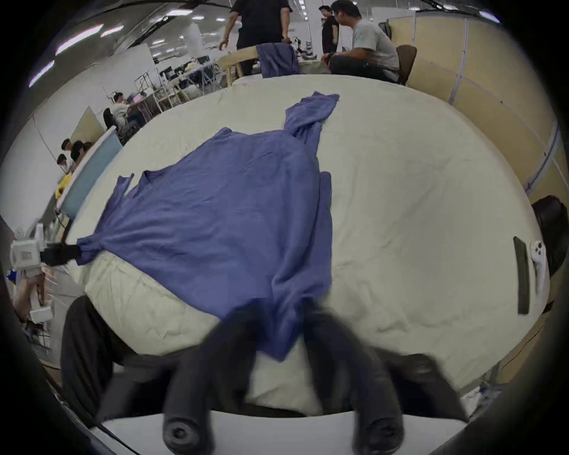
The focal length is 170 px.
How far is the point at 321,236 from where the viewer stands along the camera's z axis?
18.4 cm

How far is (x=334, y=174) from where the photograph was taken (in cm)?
23.0

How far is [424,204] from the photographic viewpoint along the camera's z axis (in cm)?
18.5

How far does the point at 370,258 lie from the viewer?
16.4 cm

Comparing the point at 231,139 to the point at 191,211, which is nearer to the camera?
the point at 191,211

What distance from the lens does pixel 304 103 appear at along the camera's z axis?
1.253 ft

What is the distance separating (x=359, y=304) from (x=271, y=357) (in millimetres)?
95

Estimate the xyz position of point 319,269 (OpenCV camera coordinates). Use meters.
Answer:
(0.035, 0.041, 0.162)

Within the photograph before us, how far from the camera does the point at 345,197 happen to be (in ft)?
0.680

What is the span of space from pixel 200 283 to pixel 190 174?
222 mm

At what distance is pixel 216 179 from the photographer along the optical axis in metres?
0.262

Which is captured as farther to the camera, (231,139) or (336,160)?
(231,139)

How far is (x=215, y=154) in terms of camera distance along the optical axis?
30.7 centimetres

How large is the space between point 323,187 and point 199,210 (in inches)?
7.26

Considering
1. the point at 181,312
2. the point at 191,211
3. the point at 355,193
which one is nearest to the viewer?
the point at 181,312

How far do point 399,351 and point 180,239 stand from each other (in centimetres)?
30.0

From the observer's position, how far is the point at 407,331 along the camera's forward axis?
0.119m

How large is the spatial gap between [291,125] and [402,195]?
250 millimetres

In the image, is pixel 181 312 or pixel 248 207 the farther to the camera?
pixel 248 207

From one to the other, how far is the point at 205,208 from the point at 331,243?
182 mm

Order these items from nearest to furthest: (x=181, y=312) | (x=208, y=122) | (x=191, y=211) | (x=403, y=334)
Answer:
1. (x=403, y=334)
2. (x=181, y=312)
3. (x=191, y=211)
4. (x=208, y=122)

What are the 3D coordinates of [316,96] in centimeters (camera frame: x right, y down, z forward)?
(9.6, -39.5, 39.8)

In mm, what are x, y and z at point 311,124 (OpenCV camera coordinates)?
(56, -216, 306)
